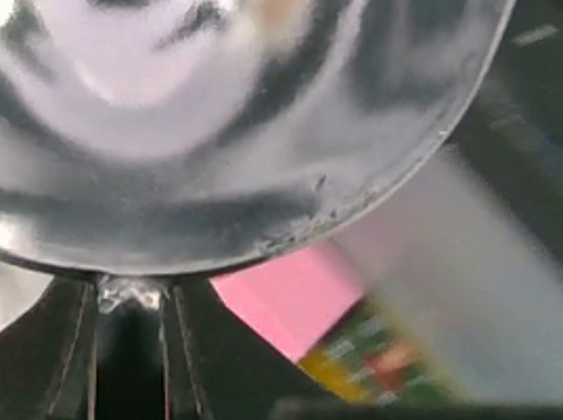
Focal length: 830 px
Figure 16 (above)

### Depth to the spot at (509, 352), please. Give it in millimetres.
514

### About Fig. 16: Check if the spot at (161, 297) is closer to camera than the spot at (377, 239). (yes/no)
Yes

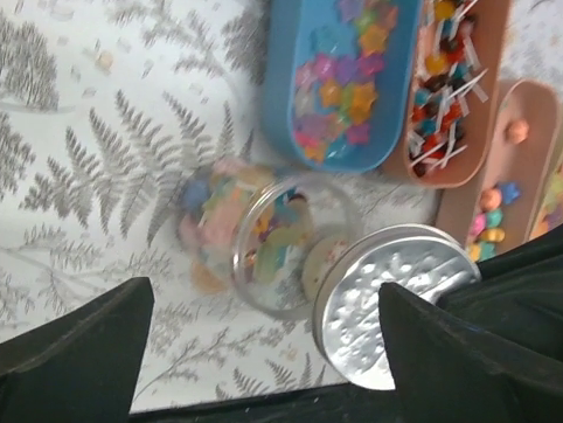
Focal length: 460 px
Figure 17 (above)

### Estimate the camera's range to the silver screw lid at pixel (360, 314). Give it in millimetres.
214

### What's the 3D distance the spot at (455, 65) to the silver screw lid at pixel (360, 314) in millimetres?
285

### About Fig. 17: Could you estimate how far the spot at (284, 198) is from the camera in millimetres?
298

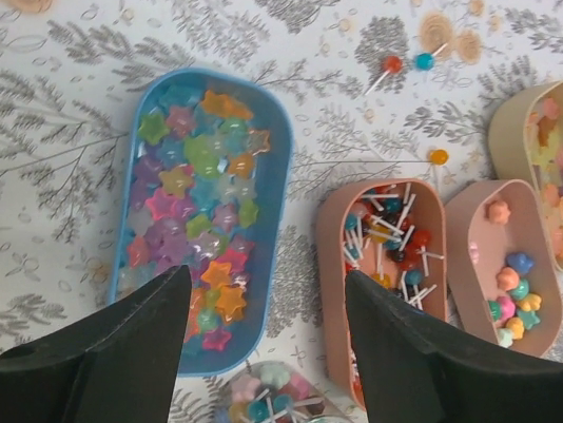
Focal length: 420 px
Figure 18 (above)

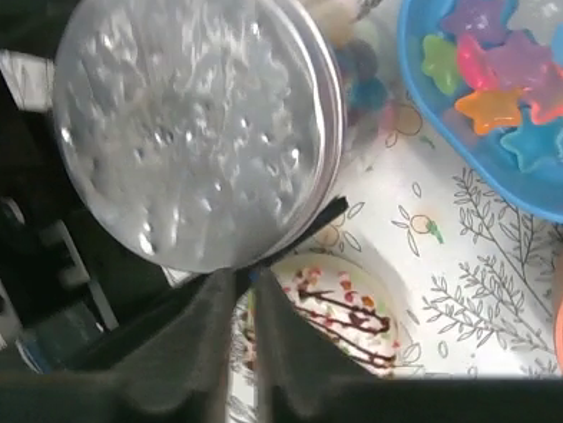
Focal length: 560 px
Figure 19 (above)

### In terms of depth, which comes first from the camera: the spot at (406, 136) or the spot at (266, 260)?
spot at (266, 260)

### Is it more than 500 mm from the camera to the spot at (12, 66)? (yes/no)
No

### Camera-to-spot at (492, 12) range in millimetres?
196

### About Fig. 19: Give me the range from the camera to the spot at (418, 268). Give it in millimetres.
241

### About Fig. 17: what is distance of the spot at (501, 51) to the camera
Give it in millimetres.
390

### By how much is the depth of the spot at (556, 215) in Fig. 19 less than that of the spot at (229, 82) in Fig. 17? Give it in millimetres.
143

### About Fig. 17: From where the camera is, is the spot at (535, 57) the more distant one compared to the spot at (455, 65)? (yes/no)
Yes

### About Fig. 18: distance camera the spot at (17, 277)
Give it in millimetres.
249

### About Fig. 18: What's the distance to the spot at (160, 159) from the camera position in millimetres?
267

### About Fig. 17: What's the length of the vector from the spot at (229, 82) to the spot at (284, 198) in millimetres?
90

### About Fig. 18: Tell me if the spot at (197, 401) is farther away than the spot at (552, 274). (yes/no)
No

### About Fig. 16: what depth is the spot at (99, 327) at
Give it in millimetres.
101

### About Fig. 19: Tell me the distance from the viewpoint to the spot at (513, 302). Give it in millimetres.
231

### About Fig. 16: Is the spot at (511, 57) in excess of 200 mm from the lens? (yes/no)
Yes

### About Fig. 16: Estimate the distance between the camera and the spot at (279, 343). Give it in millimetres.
589

